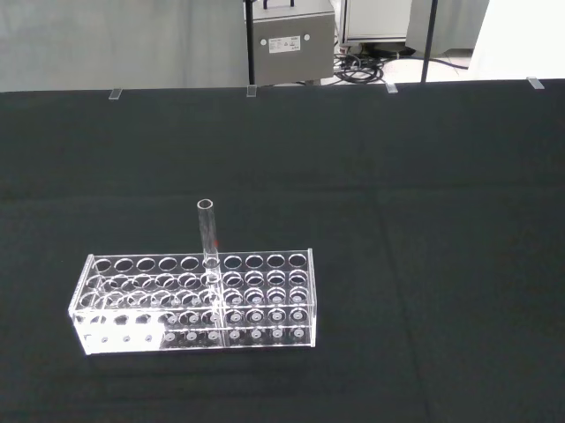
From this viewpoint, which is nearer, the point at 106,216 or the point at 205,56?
the point at 106,216

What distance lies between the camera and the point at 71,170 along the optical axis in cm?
84.7

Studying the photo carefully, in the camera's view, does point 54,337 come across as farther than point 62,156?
No

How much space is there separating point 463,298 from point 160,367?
35.8cm

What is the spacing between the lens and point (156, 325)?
0.593 meters

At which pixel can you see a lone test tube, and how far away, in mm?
[208,232], 561 mm

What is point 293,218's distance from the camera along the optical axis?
761mm

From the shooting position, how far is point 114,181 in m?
0.828

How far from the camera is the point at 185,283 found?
23.44 inches

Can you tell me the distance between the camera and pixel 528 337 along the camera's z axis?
0.606 metres

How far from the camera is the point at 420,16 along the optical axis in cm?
248.8

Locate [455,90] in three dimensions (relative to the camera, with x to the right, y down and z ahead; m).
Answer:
(0.331, -0.238, 1.052)

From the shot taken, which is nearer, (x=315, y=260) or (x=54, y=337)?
(x=54, y=337)

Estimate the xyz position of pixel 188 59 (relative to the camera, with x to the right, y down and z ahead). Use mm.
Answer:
(-313, -497, 1755)

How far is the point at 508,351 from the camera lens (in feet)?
1.942

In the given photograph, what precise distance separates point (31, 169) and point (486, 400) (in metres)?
0.718

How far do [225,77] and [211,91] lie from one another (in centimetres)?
83.3

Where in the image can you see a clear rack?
(194, 301)

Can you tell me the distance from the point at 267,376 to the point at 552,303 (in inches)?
13.71
